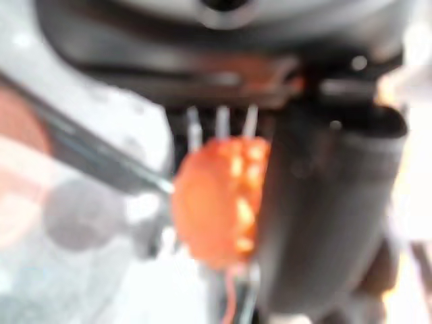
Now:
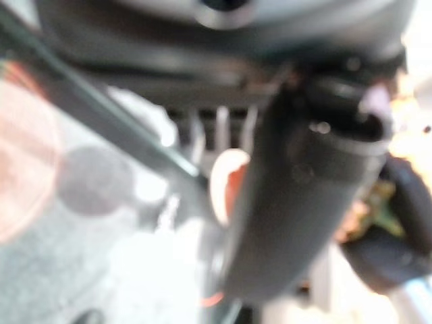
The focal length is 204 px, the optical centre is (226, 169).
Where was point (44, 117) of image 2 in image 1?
[25, 151]
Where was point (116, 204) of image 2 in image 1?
[110, 234]
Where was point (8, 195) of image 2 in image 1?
out of view
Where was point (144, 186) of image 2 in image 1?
[138, 210]
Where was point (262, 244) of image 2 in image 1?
on the gripper
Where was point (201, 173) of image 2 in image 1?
hidden
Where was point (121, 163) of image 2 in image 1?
[111, 189]
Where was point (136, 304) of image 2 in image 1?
out of view
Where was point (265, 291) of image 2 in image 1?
on the gripper
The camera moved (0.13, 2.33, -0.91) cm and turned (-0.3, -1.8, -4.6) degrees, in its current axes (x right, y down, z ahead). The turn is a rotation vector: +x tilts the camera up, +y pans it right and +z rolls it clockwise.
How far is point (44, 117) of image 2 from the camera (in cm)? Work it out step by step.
Match in image 1: (25, 151)
Lens distortion: small
Without the rotation = (25, 151) rotated by (0.3, 1.8, 4.6) degrees = (39, 135)
Shift in y = 135 - 117 = 18 px
Pixels from centre = 135 - 169 = -34 px
Depth = (focal length × move down - pixels from centre × move ahead) / shift = (204 × 2.33 - (-34) × (-0.91)) / 18 = (475.32 - 30.94) / 18 = 444.38 / 18 = 24.7 cm
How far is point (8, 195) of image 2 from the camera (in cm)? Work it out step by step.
Match in image 1: out of view, so can't triangulate
Depth ≈ 20.8 cm
